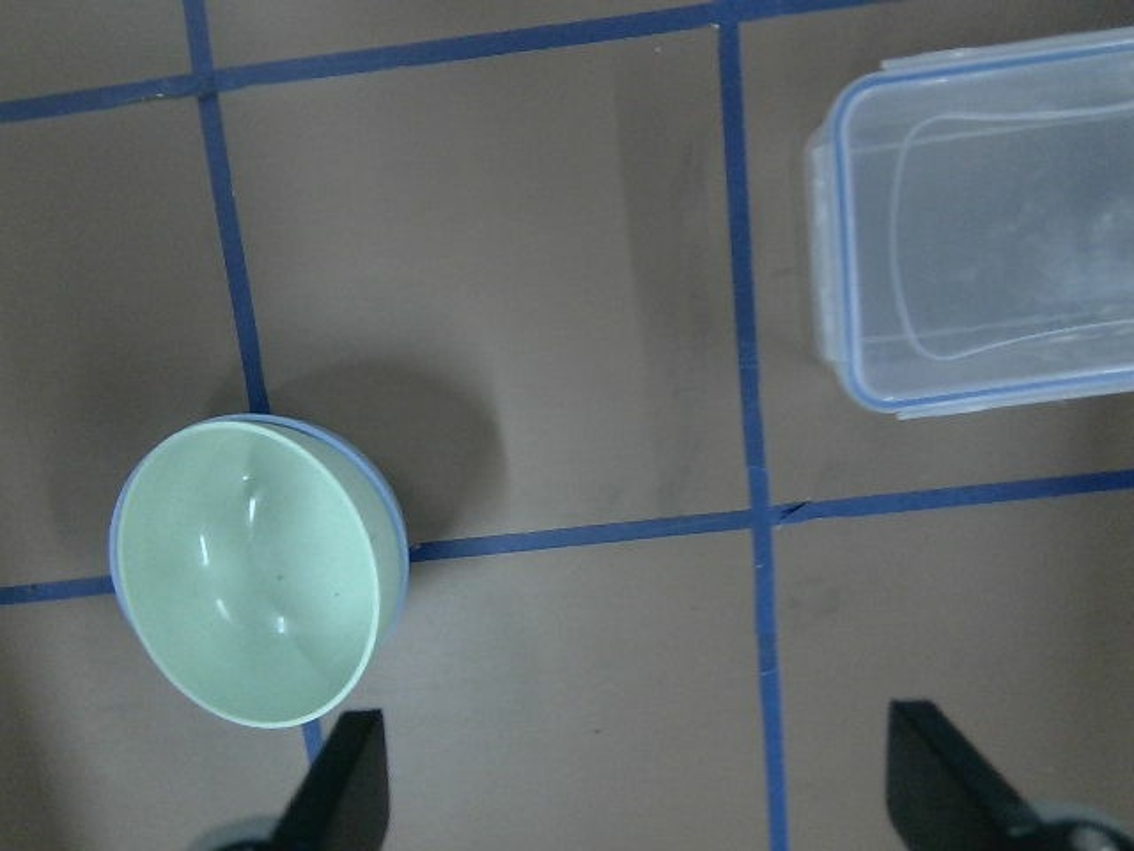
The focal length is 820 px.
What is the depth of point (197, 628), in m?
0.39
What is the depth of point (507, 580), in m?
0.42
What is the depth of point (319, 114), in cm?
38.3
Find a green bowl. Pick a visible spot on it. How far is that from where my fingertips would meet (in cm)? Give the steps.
Where the fingertips would meet: at (631, 722), depth ~ 16.0 cm
Green bowl: at (257, 532), depth ~ 41.0 cm
Forward = object depth - fingertip depth = 41.0 - 16.0 = 25.0 cm
Right of the fingertips ~ -16.7 cm
Down from the fingertips ~ -0.4 cm
Total distance = sqrt(forward**2 + right**2 + down**2) = sqrt(25.0**2 + (-16.7)**2 + (-0.4)**2) = 30.1 cm
